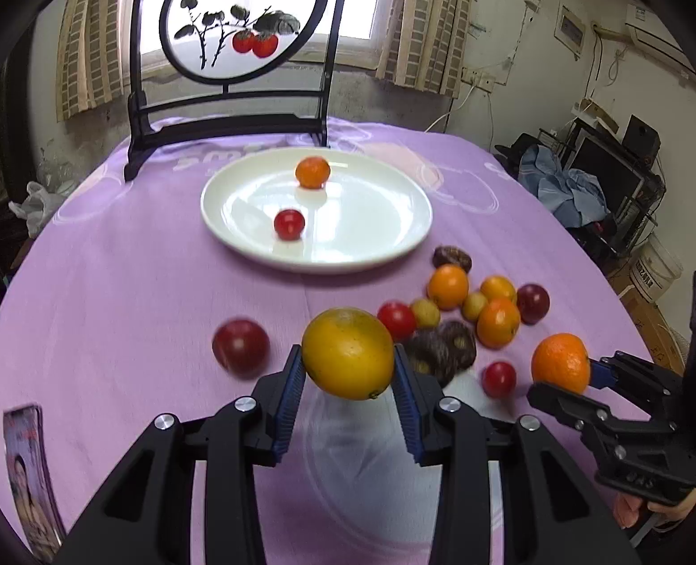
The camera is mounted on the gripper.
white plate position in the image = <377, 223>
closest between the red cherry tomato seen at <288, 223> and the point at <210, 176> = red cherry tomato seen at <288, 223>
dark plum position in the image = <240, 348>
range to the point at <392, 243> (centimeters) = 28
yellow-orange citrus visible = yes
